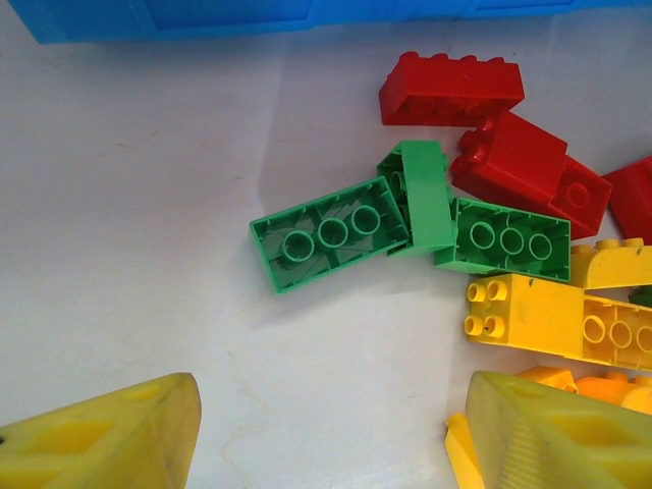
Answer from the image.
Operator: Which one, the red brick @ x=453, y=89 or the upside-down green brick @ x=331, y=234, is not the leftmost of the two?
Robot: the red brick
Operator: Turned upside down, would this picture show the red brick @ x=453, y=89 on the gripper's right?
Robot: no
